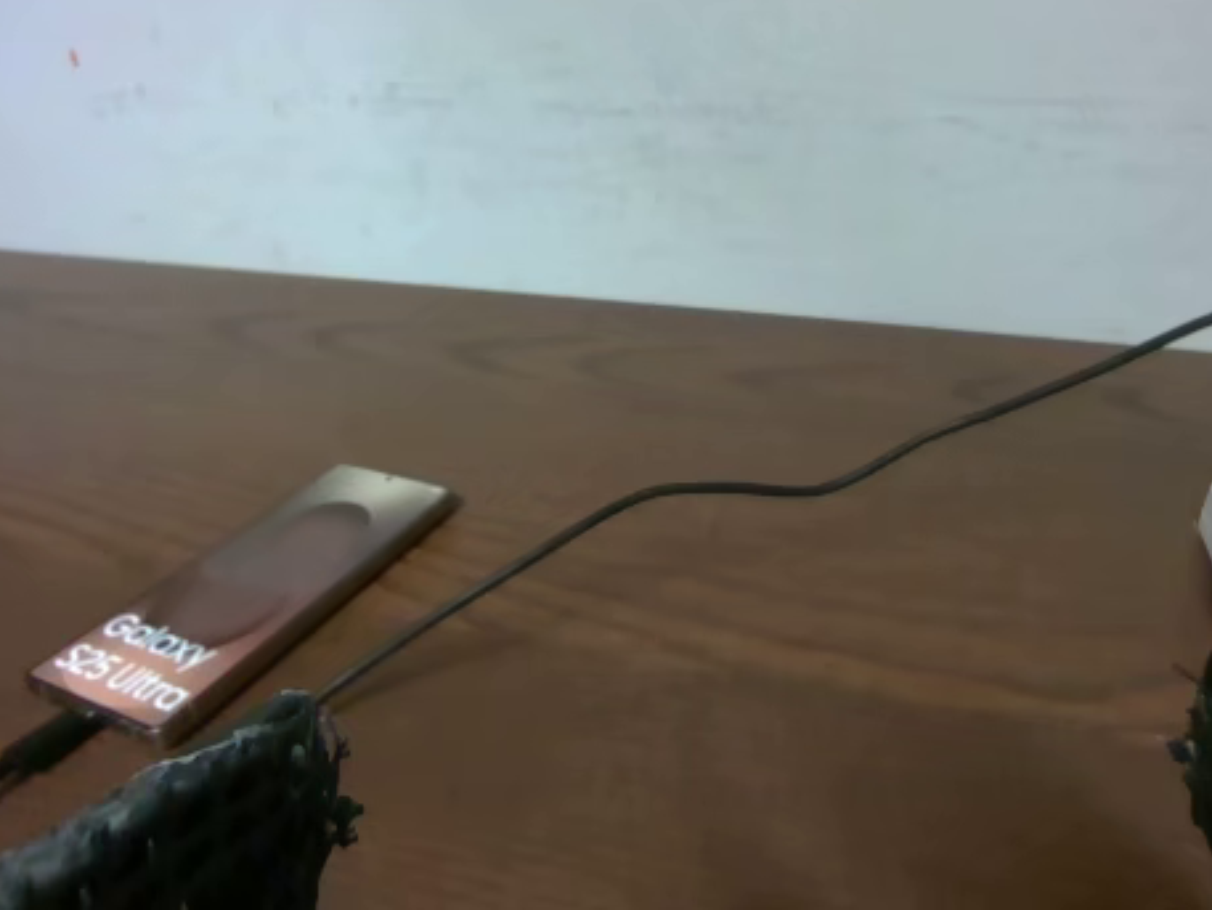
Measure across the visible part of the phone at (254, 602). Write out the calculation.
Physical size ≈ 15.7 cm
Opposite edges: (98, 710), (428, 483)
Size in pixels = √((428 - 98)² + (710 - 483)²) = 401 px
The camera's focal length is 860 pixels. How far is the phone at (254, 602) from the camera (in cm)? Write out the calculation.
Distance = focal length × physical size / size in pixels = 860 × 15.7 / 401 = 33.7 cm
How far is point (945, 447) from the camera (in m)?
0.473
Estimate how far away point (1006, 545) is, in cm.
40.0
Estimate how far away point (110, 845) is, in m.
0.064
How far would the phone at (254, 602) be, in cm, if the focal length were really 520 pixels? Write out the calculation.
Distance = focal length × physical size / size in pixels = 520 × 15.7 / 401 = 20.4 cm
